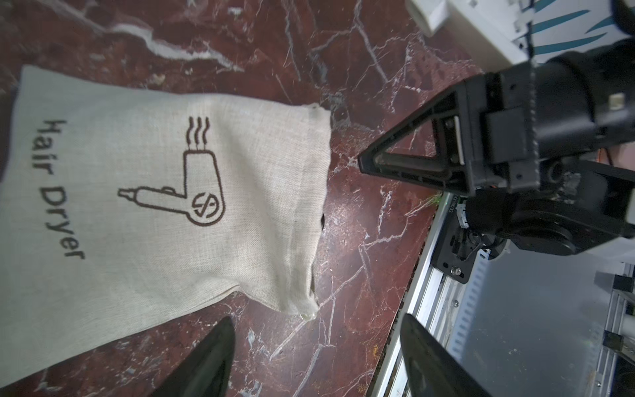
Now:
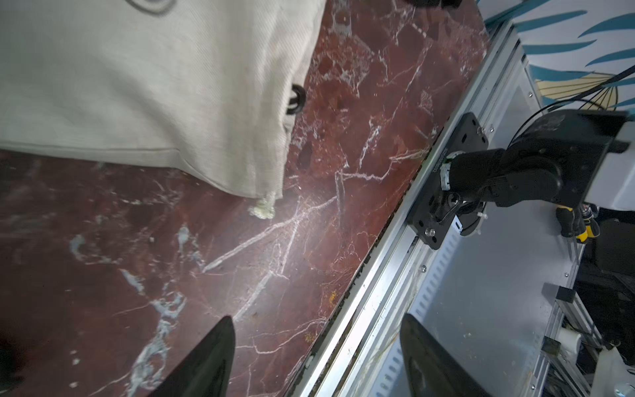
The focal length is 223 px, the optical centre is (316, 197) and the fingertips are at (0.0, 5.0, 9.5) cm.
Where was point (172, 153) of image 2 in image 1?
[235, 288]
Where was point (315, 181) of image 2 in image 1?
[343, 259]
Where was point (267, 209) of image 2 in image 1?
[309, 316]
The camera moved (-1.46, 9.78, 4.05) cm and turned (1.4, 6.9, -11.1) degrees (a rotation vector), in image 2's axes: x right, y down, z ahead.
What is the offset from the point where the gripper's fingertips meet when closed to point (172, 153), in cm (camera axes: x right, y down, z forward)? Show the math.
Same point in image 1: (235, 288)
Lens distortion: small, but non-square pixels can throw off triangulation
Depth by eye ≈ 15.1 cm
Right of the camera ≈ -9.8 cm
Down from the camera ≈ -2.8 cm
Offset = (right, down, depth) - fingertips = (-9.8, -2.8, 15.1) - (0.0, 5.0, 9.5) = (-9.8, -7.8, 5.6) cm
Is that point where the fingertips would close? no
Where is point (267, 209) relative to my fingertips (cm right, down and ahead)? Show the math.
Same point in image 1: (309, 316)
Lens distortion: small, but non-square pixels can throw off triangulation
Depth by eye ≈ 16.6 cm
Right of the camera = (x - centre x) * depth / focal length = (267 - 316) * 16.6 / 223 = -3.6 cm
Down from the camera = (y - centre y) * depth / focal length = (209 - 197) * 16.6 / 223 = 0.9 cm
Offset = (right, down, depth) - fingertips = (-3.6, 0.9, 16.6) - (0.0, 5.0, 9.5) = (-3.6, -4.1, 7.1) cm
Is that point where the fingertips would close? no
